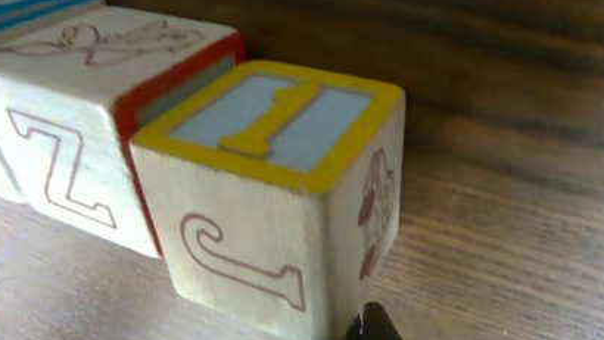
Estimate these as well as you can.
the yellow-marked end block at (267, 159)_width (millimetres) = 42
